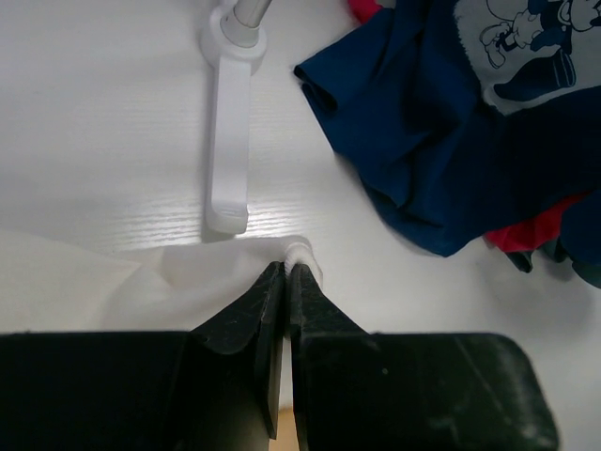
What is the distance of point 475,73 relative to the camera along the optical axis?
1.457 feet

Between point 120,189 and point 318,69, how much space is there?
22.6 centimetres

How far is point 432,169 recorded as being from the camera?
1.184 feet

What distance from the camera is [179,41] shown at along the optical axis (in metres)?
0.328

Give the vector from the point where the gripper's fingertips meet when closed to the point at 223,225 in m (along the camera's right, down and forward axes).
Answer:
(-0.056, -0.021, 0.132)

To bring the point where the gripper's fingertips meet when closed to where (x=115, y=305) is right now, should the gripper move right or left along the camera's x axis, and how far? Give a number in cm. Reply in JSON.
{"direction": "left", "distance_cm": 12.3}

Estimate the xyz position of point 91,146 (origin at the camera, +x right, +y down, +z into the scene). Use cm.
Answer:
(-15.7, -6.3, 27.1)

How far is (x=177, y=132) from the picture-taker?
0.304 metres

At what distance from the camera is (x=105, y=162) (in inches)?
10.72

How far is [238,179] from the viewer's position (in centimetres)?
29.6

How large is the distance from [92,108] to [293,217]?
0.594ft

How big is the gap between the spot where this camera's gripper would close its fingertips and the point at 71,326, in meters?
0.178

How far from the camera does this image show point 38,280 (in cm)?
23.4

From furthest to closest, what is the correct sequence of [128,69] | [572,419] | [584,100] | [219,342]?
[572,419] → [584,100] → [128,69] → [219,342]

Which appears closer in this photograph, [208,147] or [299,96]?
[208,147]

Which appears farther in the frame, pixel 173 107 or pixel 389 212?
pixel 389 212

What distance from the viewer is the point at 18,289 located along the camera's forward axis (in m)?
0.229

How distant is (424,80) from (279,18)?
0.171 m

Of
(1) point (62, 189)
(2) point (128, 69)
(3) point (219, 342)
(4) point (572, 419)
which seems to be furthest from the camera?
(4) point (572, 419)

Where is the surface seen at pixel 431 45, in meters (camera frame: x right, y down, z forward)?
(0.148, -0.214, 0.420)

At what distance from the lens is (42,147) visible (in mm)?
256

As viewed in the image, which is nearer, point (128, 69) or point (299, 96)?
point (128, 69)

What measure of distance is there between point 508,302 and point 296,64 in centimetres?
36.6

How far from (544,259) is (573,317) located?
86 mm

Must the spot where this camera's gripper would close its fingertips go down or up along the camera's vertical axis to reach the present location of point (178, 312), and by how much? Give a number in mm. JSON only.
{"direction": "down", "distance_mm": 39}

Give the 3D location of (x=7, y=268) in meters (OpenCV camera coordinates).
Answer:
(-0.187, 0.024, 0.229)

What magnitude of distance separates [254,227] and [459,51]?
339 millimetres
